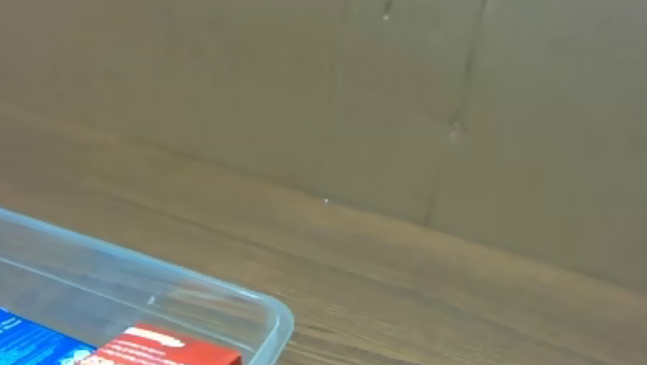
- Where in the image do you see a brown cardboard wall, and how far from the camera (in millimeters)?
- (x=473, y=71), 575 millimetres
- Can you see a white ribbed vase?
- Nope
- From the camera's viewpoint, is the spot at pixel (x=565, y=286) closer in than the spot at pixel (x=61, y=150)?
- Yep
